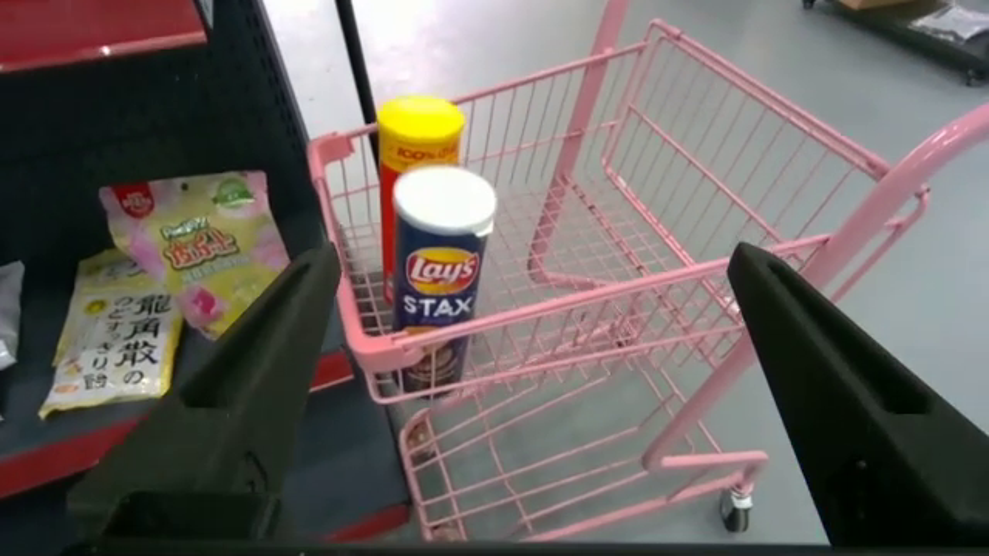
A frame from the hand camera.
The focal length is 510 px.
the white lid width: 6 cm.
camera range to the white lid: 31 cm.
